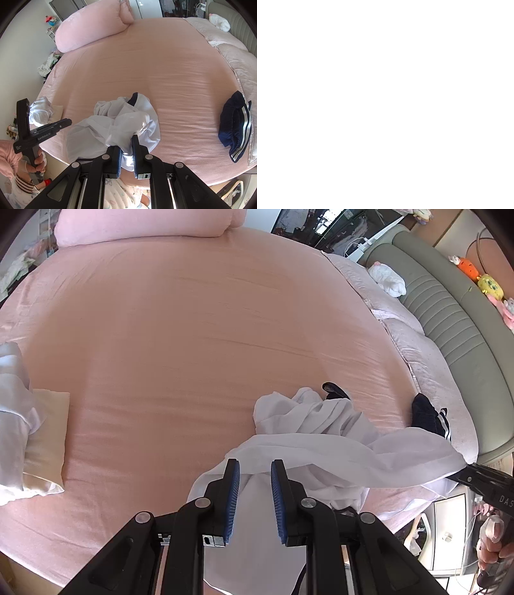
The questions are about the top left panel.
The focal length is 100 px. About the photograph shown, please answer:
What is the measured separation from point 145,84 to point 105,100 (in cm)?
16.1

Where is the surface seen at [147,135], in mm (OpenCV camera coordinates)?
(47, 58, 236)

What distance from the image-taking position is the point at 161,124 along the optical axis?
0.271 meters

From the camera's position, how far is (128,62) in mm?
435

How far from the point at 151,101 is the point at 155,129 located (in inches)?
3.75

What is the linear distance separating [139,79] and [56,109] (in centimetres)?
40.2

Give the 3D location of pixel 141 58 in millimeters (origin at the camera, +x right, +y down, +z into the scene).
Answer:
(61, -252, 422)

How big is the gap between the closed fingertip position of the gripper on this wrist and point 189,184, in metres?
0.095

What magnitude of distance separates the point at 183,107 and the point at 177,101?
0.093 ft

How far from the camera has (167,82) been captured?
0.325m

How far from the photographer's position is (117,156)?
0.084 metres

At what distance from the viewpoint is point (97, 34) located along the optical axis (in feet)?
2.103

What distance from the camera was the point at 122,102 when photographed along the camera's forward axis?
0.902 ft

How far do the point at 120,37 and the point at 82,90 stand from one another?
50.8 cm

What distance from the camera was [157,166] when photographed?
0.066 m

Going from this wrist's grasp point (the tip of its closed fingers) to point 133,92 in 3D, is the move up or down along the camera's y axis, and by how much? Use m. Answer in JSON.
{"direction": "up", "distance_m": 0.106}

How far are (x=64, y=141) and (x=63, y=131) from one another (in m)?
0.049

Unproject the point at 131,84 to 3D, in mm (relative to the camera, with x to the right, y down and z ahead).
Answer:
(13, -101, 365)

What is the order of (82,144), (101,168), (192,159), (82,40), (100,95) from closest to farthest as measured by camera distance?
(101,168) → (192,159) → (82,144) → (100,95) → (82,40)

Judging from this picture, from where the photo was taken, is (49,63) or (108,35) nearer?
(108,35)

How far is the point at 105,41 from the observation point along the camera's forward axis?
2.109 ft

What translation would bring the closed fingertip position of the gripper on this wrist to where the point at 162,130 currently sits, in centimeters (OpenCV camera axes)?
(9.4, 1.7, 13.3)

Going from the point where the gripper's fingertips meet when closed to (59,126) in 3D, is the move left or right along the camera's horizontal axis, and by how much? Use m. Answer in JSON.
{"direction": "left", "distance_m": 0.162}

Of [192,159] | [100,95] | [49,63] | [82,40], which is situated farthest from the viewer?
[49,63]

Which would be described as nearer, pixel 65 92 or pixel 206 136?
pixel 206 136

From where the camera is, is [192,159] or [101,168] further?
[192,159]

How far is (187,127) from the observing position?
0.798ft
